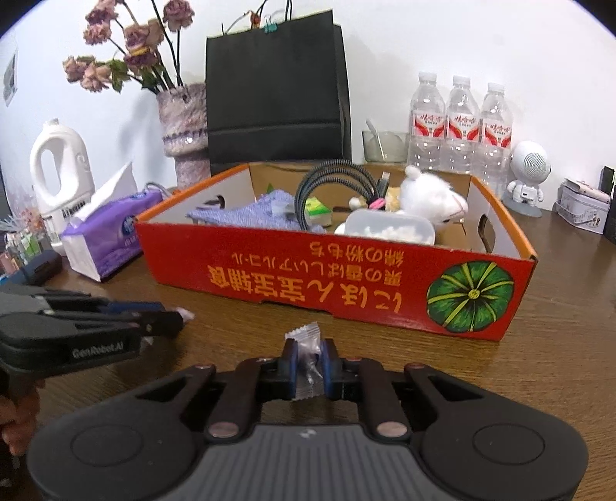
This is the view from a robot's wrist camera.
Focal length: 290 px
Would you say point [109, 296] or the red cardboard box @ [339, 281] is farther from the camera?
point [109, 296]
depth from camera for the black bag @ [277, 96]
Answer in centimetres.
around 40.5 centimeters
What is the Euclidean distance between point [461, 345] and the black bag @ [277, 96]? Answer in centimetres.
around 44.4 centimeters
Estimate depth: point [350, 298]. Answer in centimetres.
around 19.7 centimeters
